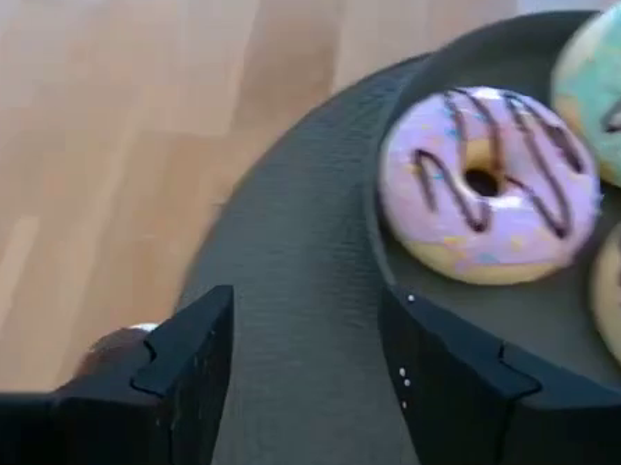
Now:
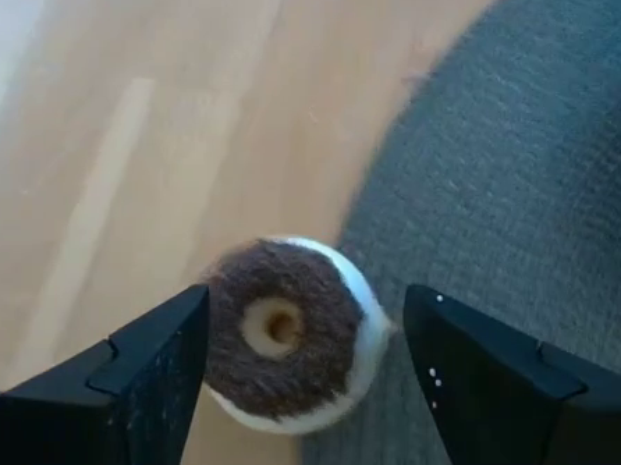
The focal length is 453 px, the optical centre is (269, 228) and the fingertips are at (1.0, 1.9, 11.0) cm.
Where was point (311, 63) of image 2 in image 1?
[151, 197]
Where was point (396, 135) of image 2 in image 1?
[208, 243]
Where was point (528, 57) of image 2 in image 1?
[289, 184]
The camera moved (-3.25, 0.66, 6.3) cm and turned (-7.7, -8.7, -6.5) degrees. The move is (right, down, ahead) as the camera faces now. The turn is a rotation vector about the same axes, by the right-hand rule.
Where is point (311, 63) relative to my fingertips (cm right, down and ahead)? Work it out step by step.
Match in image 1: (151, 197)
Lens distortion: small
Without the rotation = (151, 197) rotated by (7.7, 8.7, 6.5) degrees = (228, 127)
Shift in x = 228 - 311 = -83 px
Pixels from centre = 228 - 269 = -41 px
Depth = (focal length * move right - pixels from centre * move ahead) / shift = (453 * (-3.25) - (-41) * 6.3) / (-83) = (-1472.25 - (-258.3)) / (-83) = -1213.95 / (-83) = 14.6 cm
Right of the camera = (x - centre x) * depth / focal length = (311 - 269) * 14.6 / 453 = 1.4 cm
Down from the camera = (y - centre y) * depth / focal length = (63 - 228) * 14.6 / 453 = -5.3 cm
Offset = (right, down, depth) - fingertips = (1.4, -5.3, 14.6) - (1.0, 1.9, 11.0) = (0.4, -7.2, 3.6) cm
Between the fingers? no
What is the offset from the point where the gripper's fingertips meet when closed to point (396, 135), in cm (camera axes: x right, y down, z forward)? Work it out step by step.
Match in image 1: (208, 243)
Lens distortion: small
Without the rotation = (208, 243) rotated by (7.7, 8.7, 6.5) degrees = (279, 179)
Shift in x = 279 - 396 = -117 px
Pixels from centre = 279 - 269 = 10 px
Depth = (focal length * move right - pixels from centre * move ahead) / shift = (453 * (-3.25) - 10 * 6.3) / (-117) = (-1472.25 - 63) / (-117) = -1535.25 / (-117) = 13.1 cm
Right of the camera = (x - centre x) * depth / focal length = (396 - 269) * 13.1 / 453 = 3.7 cm
Down from the camera = (y - centre y) * depth / focal length = (135 - 228) * 13.1 / 453 = -2.7 cm
Offset = (right, down, depth) - fingertips = (3.7, -2.7, 13.1) - (1.0, 1.9, 11.0) = (2.7, -4.6, 2.1) cm
Between the fingers? no
